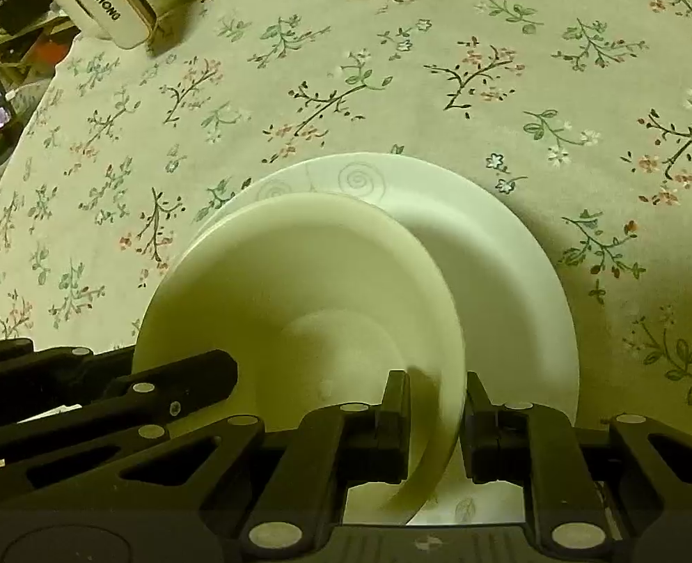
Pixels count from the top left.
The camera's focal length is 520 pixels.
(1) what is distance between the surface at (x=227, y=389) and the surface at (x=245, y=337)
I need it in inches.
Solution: Best guess: 0.9 in.
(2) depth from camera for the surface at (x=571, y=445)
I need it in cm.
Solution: I'd say 7.7 cm.
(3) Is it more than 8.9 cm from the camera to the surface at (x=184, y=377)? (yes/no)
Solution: yes
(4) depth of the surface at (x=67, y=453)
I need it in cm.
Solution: 10.1 cm from the camera.
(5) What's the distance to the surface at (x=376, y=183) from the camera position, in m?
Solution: 0.209 m.
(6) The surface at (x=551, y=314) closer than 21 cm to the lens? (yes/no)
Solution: yes
